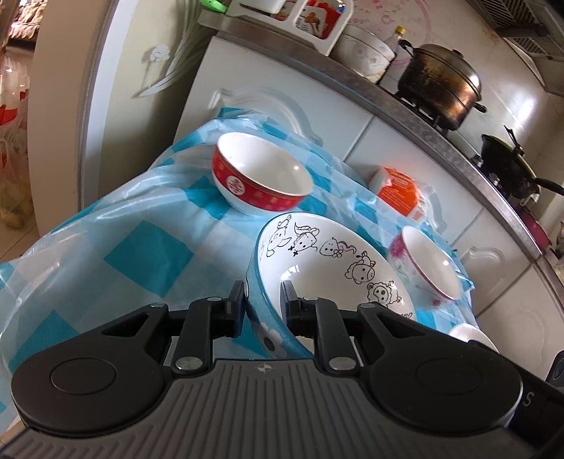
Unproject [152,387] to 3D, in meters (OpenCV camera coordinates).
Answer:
(-0.028, 0.039, 0.049)

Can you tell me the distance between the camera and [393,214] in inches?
19.66

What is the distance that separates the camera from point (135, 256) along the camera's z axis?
178mm

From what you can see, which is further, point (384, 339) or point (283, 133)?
point (283, 133)

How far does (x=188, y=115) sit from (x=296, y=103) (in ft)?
0.869

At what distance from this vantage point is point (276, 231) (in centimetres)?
16.1

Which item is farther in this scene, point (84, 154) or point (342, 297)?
point (84, 154)

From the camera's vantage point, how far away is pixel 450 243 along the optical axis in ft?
2.037

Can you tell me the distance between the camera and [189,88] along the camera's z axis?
0.671m

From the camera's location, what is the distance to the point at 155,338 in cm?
7.4

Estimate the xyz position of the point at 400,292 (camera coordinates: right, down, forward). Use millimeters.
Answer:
(98, 52, 171)

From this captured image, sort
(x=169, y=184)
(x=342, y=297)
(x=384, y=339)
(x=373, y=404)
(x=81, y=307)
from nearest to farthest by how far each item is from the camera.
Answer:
(x=373, y=404)
(x=384, y=339)
(x=81, y=307)
(x=342, y=297)
(x=169, y=184)

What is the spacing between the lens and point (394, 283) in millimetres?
176

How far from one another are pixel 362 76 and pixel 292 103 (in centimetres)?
16.5

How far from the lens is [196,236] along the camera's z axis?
22.5 cm

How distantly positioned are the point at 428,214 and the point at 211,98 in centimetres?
61.8

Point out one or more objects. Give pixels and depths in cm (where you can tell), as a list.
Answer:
- red bowl [263, 184]
- checked tablecloth [116, 254]: 16.9 cm

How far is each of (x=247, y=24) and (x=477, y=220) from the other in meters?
0.764
